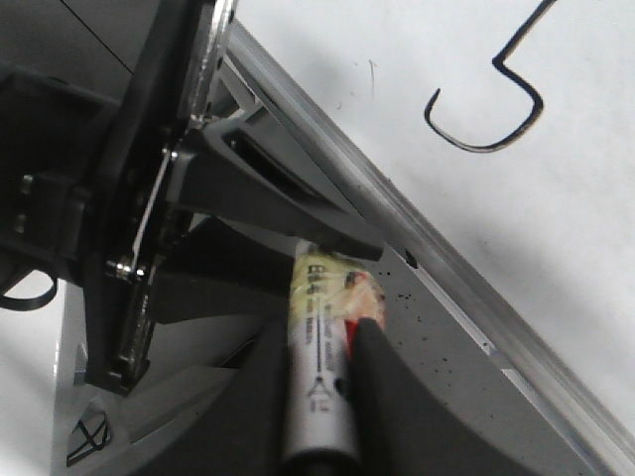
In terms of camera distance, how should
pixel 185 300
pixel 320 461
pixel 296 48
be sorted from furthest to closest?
pixel 296 48 > pixel 185 300 > pixel 320 461

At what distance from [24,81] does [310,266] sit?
10.1cm

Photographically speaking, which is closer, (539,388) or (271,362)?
(271,362)

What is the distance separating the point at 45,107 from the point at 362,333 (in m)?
0.114

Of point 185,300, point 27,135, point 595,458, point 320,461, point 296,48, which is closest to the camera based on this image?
point 320,461

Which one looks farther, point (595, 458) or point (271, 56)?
point (271, 56)

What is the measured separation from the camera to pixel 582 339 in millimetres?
209

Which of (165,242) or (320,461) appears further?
(165,242)

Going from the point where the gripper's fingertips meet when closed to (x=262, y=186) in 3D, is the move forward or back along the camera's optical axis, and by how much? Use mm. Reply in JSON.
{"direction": "forward", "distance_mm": 24}

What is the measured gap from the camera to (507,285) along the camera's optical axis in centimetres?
22.6

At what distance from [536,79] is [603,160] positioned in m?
0.040

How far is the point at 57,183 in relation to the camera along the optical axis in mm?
135

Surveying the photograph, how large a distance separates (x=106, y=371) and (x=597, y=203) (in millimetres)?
192

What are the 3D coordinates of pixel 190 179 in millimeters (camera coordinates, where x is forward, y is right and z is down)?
(141, -38, -14)

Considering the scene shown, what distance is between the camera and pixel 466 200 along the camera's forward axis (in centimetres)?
22.9

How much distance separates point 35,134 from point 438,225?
0.579ft

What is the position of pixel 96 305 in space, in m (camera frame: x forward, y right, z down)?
(0.158, -0.072, 0.025)

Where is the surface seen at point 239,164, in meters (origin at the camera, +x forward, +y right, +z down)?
(0.140, -0.024, -0.018)

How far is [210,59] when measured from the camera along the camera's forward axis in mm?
147

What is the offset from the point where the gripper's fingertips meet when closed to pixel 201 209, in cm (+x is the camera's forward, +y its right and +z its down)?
(2.8, -3.6, -3.7)

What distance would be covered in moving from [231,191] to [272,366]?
0.216 feet

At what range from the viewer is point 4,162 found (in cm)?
14.0

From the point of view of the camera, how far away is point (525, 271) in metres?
0.219

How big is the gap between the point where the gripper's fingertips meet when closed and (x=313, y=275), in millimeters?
24

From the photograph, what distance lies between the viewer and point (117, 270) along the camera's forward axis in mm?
153

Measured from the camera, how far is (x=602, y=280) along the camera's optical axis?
0.196 m

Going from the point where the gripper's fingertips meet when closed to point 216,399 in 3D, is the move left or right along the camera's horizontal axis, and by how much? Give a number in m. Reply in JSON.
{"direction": "left", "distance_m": 0.018}
